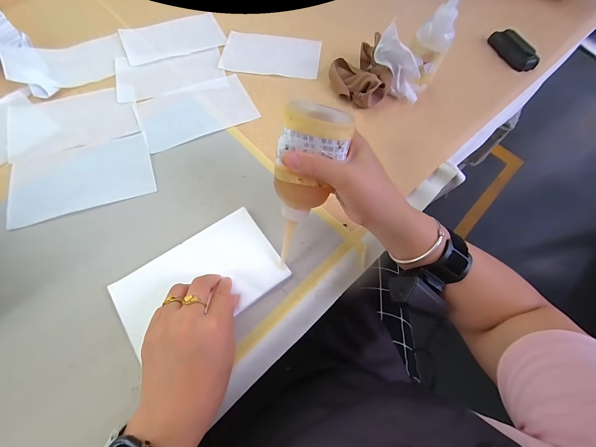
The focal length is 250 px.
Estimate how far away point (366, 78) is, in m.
0.408
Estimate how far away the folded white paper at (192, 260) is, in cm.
29.7
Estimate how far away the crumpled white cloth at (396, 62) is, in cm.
40.7
